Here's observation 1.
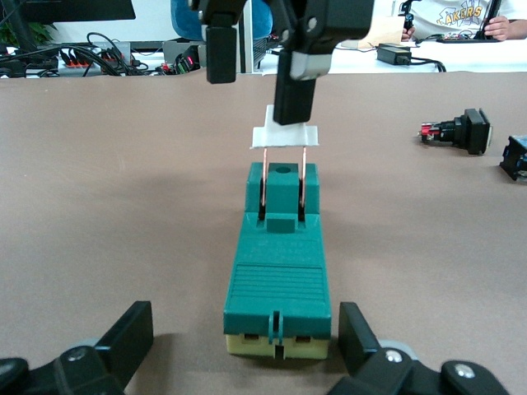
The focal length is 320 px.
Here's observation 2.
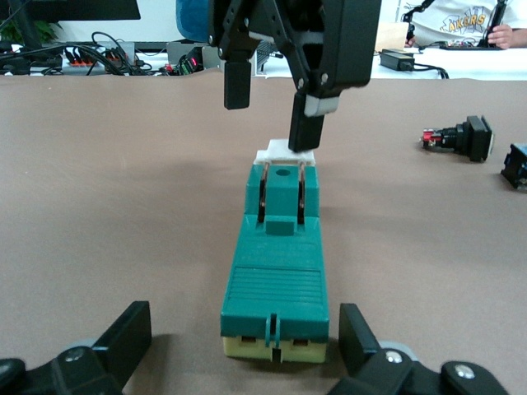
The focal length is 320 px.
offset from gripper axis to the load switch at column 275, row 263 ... right by 0.6 in, up by 1.4 in
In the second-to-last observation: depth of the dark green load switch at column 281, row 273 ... 5.5 in
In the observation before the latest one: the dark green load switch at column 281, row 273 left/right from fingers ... right by 0.7 in
